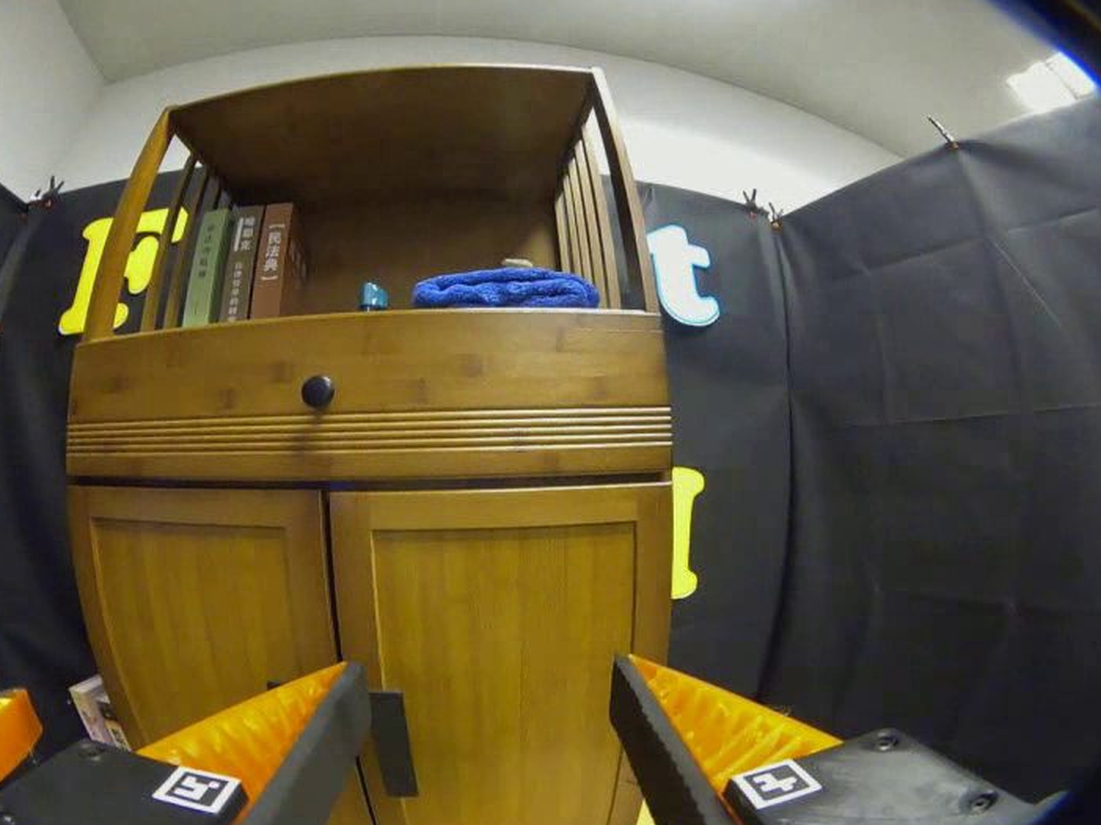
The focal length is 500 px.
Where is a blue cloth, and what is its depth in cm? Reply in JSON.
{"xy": [512, 283], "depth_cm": 49.6}
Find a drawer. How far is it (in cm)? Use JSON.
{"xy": [484, 393], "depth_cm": 39.1}
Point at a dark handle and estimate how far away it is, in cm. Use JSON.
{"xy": [387, 700], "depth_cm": 34.3}
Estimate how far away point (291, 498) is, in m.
0.371
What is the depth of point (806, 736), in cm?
7.4
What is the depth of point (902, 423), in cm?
77.5
